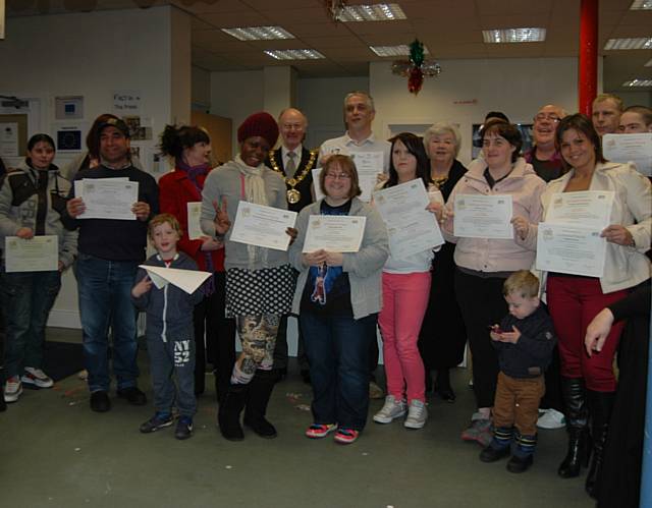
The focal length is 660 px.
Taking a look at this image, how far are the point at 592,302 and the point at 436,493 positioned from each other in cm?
104

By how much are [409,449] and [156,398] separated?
1354mm

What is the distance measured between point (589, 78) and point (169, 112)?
3750 mm

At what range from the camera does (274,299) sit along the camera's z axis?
3.24 metres

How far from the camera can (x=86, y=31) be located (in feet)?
21.4

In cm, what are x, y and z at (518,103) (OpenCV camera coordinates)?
(277, -217, 952)

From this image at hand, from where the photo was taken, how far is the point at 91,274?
376 centimetres

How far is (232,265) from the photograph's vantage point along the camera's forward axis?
10.7 feet

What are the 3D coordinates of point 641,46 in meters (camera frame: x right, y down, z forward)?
(4.13, -2.72, 8.65)

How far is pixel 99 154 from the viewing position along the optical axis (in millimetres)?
3764

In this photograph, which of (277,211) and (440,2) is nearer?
(277,211)

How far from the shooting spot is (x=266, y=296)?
10.6ft

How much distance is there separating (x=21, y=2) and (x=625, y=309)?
242 inches

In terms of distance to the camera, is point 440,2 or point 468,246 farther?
point 440,2

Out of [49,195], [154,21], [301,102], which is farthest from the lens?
[301,102]

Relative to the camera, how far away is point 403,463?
123 inches

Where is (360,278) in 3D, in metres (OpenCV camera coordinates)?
(0.16, 0.12, 3.19)

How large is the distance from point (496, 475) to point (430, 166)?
1.61 metres

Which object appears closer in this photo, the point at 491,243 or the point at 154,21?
the point at 491,243

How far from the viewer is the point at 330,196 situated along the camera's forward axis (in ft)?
10.7

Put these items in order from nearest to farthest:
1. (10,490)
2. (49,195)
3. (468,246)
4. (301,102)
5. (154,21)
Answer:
(10,490), (468,246), (49,195), (154,21), (301,102)

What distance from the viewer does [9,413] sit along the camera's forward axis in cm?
377

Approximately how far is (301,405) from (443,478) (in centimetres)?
120
